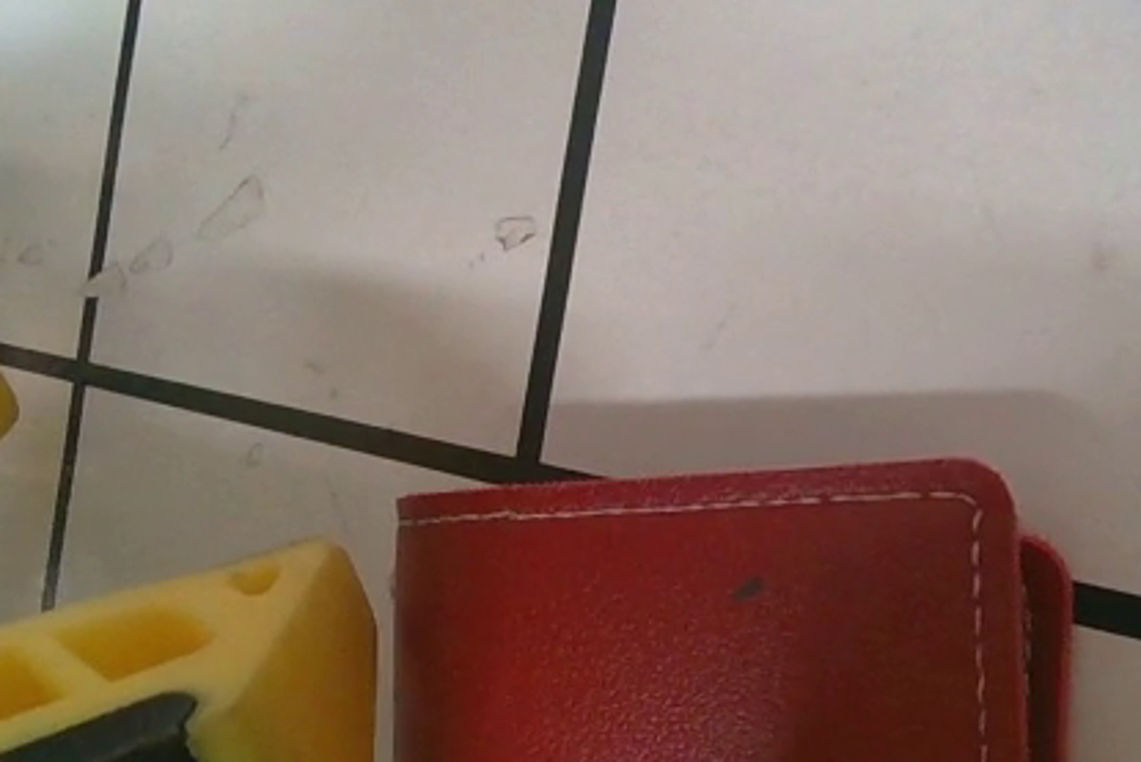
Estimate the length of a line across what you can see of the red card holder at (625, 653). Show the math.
Physical size ≈ 7.1 cm
Edges: (397, 713), (1066, 669)
Size in pixels = sqrt((1066 - 397)^2 + (713 - 669)^2) = 670 px
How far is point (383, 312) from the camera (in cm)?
14.9
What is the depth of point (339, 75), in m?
0.156
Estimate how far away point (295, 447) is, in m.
0.157
